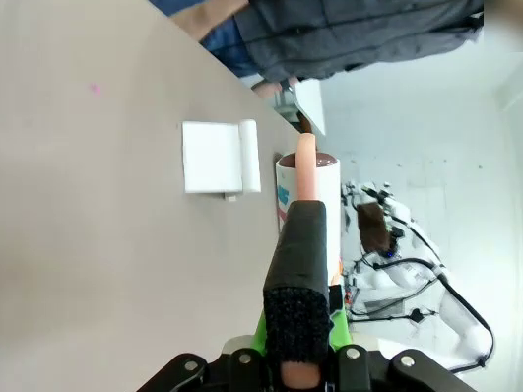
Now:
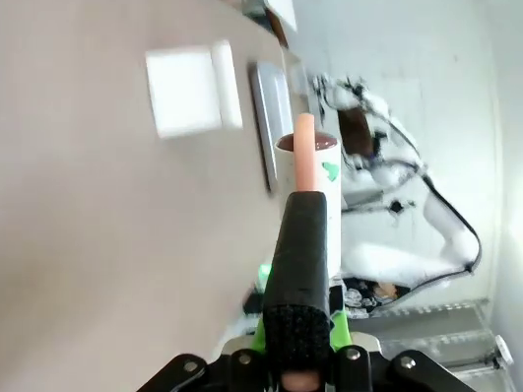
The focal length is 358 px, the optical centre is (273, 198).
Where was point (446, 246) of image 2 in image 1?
[460, 342]
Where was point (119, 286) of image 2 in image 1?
[129, 306]
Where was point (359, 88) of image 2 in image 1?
[382, 194]
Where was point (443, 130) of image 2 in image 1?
[466, 239]
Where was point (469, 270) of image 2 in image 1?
[482, 365]
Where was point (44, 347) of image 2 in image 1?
[48, 330]
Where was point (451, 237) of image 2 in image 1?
[464, 332]
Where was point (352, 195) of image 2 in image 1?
[372, 303]
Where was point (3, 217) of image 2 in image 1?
[42, 205]
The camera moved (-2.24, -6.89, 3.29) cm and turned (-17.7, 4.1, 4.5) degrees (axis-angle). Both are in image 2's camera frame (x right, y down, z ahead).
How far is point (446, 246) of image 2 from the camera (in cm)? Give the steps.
In image 1: (460, 342)
Lens distortion: too large to triangulate
Depth ≈ 106.0 cm
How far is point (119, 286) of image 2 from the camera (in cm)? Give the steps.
In image 1: (129, 306)
Lens distortion: too large to triangulate
Depth ≈ 32.8 cm
